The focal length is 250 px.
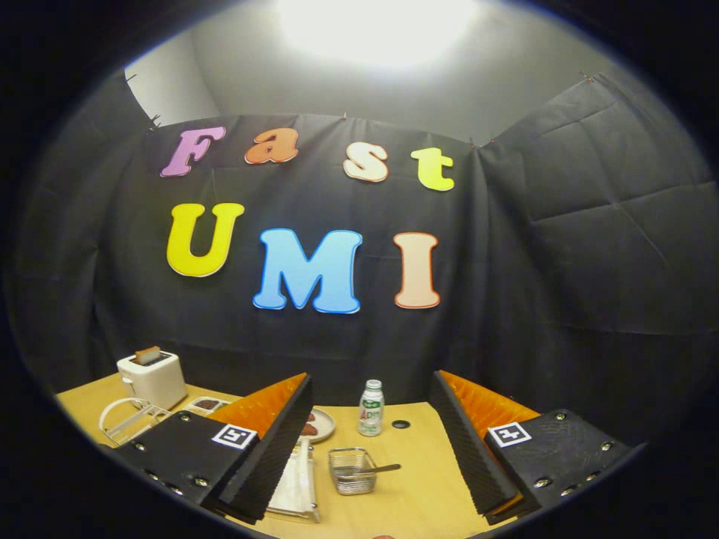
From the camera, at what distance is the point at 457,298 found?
0.844 metres

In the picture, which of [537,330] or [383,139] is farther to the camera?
[383,139]

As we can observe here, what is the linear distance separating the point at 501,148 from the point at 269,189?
98.7 centimetres

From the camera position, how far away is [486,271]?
33.99 inches

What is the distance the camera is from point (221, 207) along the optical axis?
0.788m

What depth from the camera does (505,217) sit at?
81.9 cm

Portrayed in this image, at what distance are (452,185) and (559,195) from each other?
0.482m

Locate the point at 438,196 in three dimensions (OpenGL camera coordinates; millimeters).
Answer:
(318, 347, -930)

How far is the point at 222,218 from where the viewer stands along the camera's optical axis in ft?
2.559

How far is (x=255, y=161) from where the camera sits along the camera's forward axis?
2.816 ft

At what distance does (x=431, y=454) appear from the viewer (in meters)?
0.367

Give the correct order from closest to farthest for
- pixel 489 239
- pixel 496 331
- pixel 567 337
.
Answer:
pixel 567 337 → pixel 496 331 → pixel 489 239

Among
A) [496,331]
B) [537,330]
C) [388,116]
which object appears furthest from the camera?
[388,116]

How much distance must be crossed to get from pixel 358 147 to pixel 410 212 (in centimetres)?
41.8

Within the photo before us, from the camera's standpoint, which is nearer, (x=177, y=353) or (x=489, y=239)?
(x=177, y=353)

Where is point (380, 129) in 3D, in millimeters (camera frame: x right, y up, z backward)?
(84, 762, -986)

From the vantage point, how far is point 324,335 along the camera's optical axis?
0.741 m

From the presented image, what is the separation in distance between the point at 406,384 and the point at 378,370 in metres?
0.119

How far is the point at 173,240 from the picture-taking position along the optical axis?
28.65 inches

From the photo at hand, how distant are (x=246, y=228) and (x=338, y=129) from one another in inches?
25.78

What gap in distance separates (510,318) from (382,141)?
3.247ft

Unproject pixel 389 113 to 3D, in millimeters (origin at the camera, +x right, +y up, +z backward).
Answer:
(140, 945, -1034)

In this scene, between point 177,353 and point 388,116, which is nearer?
point 177,353
